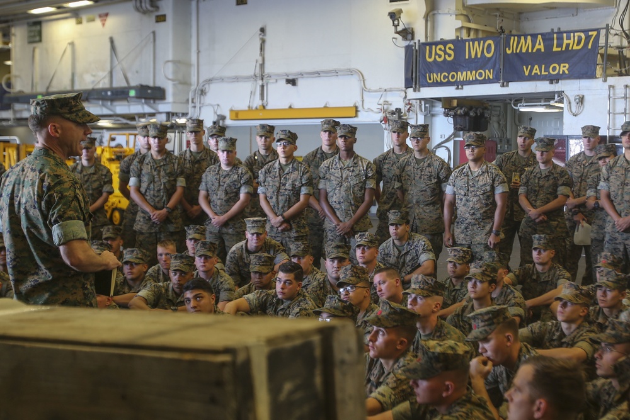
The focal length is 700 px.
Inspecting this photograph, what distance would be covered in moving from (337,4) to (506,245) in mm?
7703

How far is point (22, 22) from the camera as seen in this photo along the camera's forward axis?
17.4 meters

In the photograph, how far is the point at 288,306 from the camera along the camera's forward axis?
4875 mm

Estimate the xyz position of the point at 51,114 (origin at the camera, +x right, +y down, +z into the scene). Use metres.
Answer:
(-0.99, -0.36, 2.62)

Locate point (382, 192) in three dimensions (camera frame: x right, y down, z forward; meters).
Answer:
(0.69, -0.17, 7.09)

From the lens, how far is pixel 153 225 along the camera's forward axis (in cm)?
721

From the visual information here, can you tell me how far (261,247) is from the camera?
610 cm

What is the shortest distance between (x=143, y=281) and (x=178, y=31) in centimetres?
994

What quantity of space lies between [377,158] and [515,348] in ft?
13.1

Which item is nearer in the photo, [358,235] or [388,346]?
[388,346]

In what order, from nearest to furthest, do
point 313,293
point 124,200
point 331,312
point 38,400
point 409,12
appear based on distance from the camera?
point 38,400 < point 331,312 < point 313,293 < point 124,200 < point 409,12

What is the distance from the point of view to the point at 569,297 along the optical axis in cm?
428

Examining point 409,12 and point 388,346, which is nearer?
point 388,346

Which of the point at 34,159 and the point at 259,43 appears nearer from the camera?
the point at 34,159

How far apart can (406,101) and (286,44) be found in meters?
3.01

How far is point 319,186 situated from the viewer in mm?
6852

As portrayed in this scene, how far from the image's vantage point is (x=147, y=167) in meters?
7.34

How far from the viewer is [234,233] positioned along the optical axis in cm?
699

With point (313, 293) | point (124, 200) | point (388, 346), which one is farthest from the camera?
point (124, 200)

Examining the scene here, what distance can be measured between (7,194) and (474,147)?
4.47 meters

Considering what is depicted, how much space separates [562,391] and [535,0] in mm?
10455

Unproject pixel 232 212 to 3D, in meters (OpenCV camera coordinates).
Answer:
(-0.82, 0.02, 6.91)

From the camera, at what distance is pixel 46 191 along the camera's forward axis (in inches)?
100
